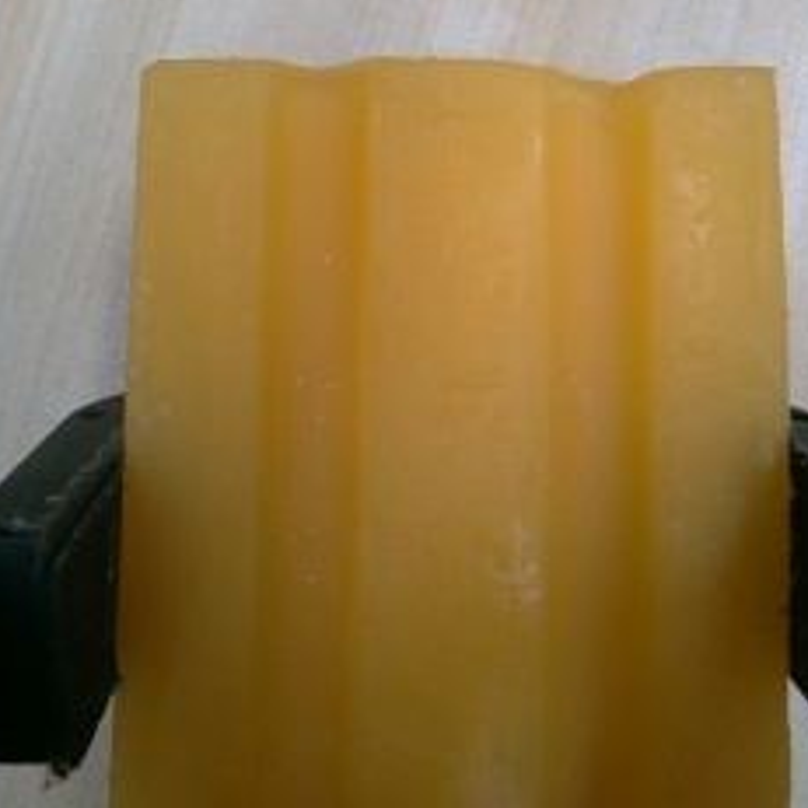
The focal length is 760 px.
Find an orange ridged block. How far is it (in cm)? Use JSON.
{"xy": [456, 571], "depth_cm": 7.4}
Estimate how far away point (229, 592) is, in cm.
7.6
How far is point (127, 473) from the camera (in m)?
0.078
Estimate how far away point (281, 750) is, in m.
0.074
